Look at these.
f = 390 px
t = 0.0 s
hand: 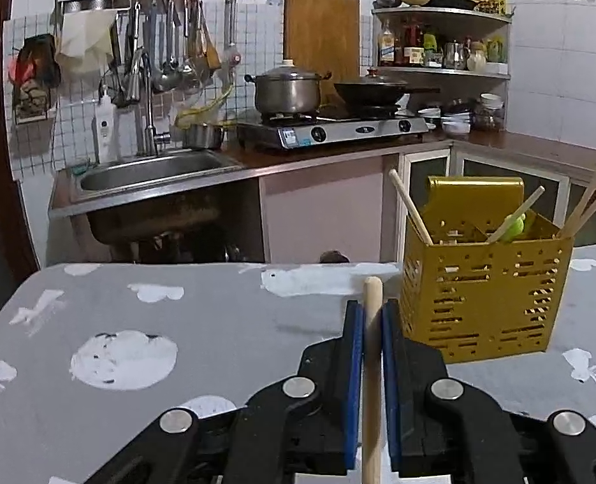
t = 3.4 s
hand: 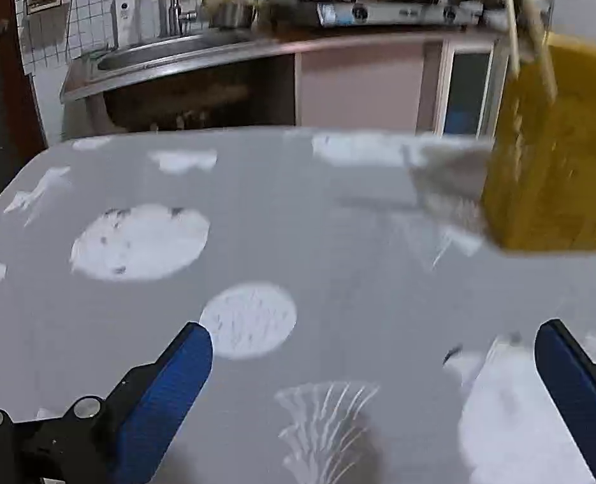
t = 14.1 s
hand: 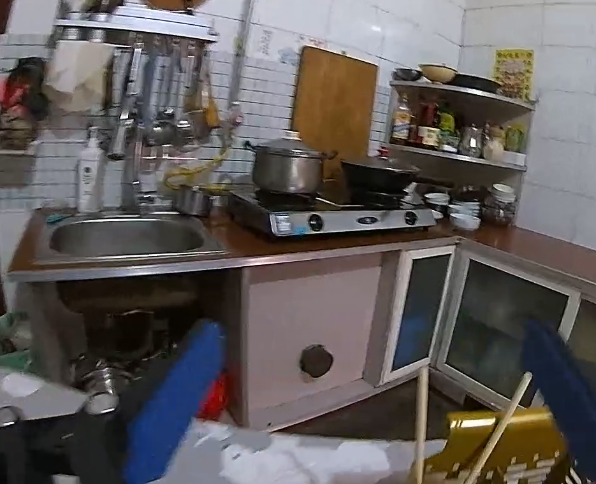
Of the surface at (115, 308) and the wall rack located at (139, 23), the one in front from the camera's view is the surface at (115, 308).
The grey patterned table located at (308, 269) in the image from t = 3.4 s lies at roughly 27.0cm from the camera.
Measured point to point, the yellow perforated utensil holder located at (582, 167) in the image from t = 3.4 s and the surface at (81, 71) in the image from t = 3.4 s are 113.5cm apart.
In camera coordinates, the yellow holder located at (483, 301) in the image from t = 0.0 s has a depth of 32.0cm.
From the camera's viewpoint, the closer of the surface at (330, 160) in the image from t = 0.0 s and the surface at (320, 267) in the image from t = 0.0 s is the surface at (320, 267) in the image from t = 0.0 s.
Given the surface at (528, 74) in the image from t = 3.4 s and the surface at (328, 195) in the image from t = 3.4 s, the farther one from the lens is the surface at (328, 195) in the image from t = 3.4 s.
